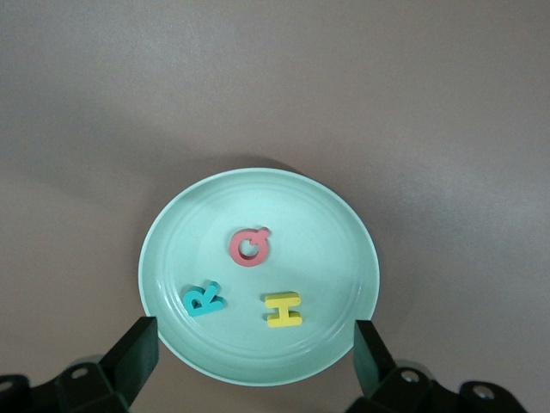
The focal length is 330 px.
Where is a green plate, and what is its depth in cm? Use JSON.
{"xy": [321, 257], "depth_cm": 29.4}
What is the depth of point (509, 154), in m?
0.276
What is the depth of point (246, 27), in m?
0.247
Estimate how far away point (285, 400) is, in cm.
34.3
